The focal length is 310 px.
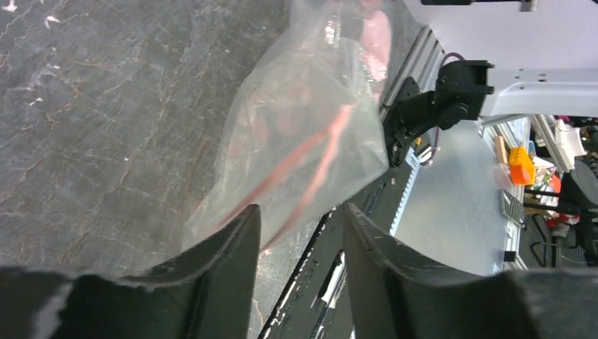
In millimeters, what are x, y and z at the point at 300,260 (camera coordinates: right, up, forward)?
(-4, -108, 367)

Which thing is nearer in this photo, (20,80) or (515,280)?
(515,280)

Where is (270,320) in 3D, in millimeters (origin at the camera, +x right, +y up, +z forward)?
(-36, -162, 326)

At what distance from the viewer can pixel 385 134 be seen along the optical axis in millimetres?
509

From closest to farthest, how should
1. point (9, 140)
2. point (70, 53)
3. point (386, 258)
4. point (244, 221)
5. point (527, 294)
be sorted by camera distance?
point (527, 294), point (386, 258), point (244, 221), point (9, 140), point (70, 53)

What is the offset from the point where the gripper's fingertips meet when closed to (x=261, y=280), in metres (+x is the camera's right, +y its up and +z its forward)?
(-0.044, -0.099, 0.179)

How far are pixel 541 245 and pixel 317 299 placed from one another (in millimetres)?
4323

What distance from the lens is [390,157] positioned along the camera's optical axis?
0.506 metres

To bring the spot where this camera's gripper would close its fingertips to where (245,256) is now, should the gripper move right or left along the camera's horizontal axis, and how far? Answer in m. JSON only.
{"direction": "left", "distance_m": 0.019}

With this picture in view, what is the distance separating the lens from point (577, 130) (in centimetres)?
122.8

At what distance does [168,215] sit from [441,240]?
48.8 centimetres

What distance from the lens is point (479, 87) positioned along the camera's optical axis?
1.407 feet

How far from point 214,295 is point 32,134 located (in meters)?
0.251

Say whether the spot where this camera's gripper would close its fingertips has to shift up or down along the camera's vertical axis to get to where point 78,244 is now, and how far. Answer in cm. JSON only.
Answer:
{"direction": "down", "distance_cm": 3.9}

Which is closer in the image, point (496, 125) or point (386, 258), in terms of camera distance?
point (386, 258)

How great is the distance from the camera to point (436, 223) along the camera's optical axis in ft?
1.867

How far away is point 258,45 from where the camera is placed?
1.262 ft

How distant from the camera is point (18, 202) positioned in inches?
8.63

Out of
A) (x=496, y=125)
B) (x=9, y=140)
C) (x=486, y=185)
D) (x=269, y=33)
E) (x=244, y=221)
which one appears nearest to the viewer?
(x=244, y=221)

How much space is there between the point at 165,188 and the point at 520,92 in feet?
1.536

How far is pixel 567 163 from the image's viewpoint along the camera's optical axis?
1192 mm

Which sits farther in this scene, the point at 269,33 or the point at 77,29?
the point at 269,33

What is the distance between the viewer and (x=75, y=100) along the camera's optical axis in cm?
25.2

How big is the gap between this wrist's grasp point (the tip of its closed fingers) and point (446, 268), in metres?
0.085

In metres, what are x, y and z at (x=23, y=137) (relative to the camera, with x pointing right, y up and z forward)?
(-0.211, 0.025, 0.228)

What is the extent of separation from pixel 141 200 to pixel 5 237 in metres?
0.089

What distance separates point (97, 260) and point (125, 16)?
22.5 cm
